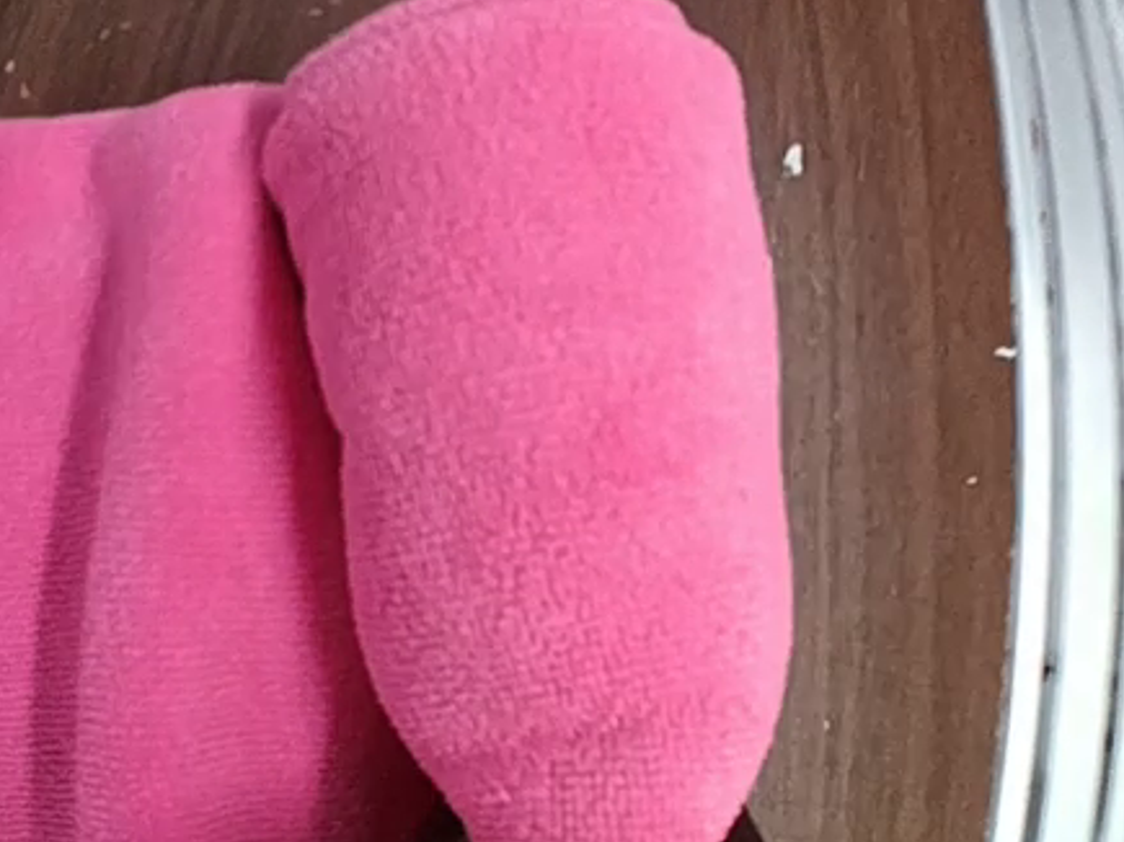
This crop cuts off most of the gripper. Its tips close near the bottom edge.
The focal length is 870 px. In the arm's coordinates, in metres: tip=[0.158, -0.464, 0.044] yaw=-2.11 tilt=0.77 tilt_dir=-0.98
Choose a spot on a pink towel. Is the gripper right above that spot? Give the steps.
Pink towel: at (254, 466)
Where the gripper would land: (501, 749)
Gap right in the picture: about -0.039 m
Gap up in the picture: about 0.037 m
Picture right, in the arm's axes = (cos(yaw), sin(yaw)) = (cos(-2.11), sin(-2.11)) = (-0.513, -0.858)
Picture up, in the arm's axes = (-sin(yaw), cos(yaw)) = (0.858, -0.513)
Move = gap right * picture right + gap up * picture up = -0.039 * (-0.513, -0.858) + 0.037 * (0.858, -0.513) = (0.052, 0.014) m
New position = tip + move = (0.158, -0.464) + (0.052, 0.014) = (0.210, -0.450) m
Distance to move = sqrt(0.052^2 + 0.014^2) = 0.054 m
Lined up (within 0.02 m)? 0.054 >= 0.02, so no
